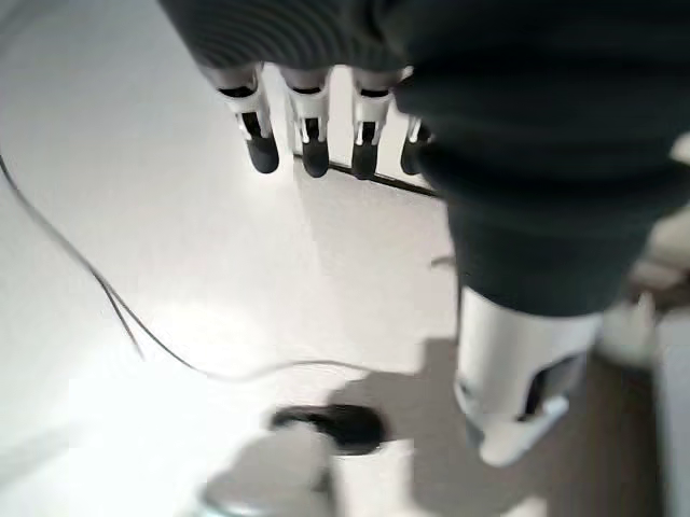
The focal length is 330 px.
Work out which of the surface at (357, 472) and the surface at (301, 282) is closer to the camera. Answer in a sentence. Of the surface at (357, 472) and the surface at (301, 282), the camera is closer to the surface at (357, 472).
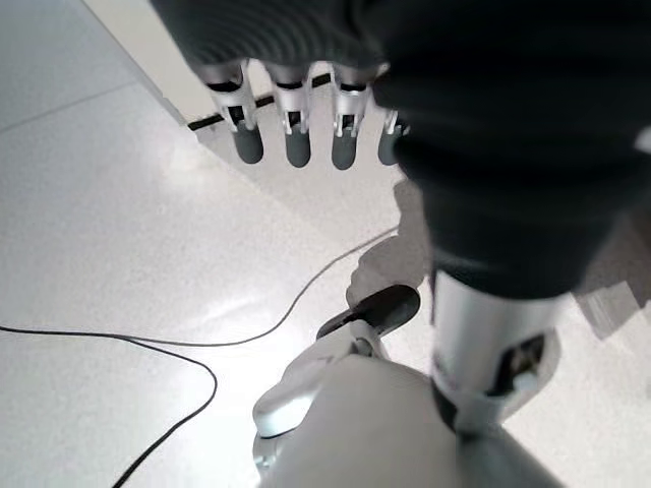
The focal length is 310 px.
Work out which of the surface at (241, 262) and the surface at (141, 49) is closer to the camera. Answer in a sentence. Of the surface at (241, 262) and the surface at (141, 49), the camera is closer to the surface at (141, 49).
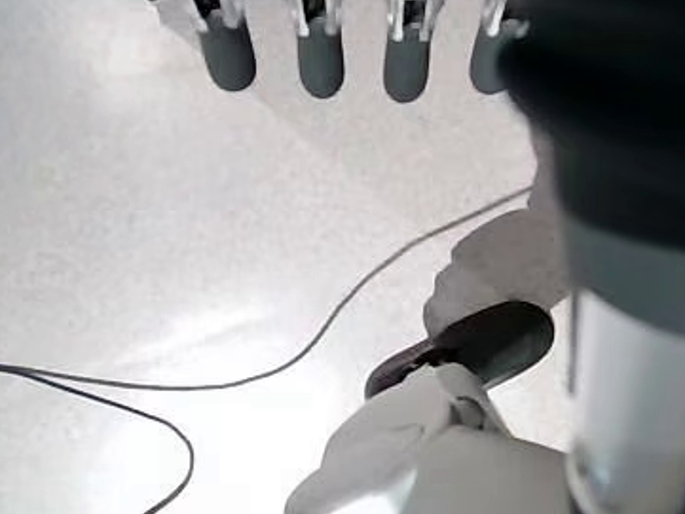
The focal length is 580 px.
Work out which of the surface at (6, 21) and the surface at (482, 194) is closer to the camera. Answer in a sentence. Of the surface at (6, 21) and the surface at (482, 194), the camera is closer to the surface at (482, 194).
